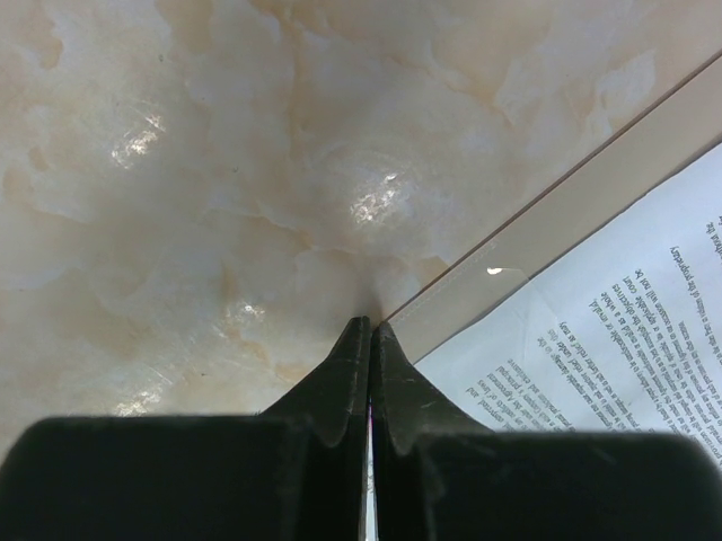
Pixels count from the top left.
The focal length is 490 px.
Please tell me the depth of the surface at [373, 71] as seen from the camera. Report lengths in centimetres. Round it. 11cm.
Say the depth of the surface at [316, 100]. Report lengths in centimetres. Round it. 11cm.
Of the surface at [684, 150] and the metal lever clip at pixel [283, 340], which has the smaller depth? This image doesn't seem to have a metal lever clip in it.
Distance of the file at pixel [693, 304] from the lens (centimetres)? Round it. 18cm.
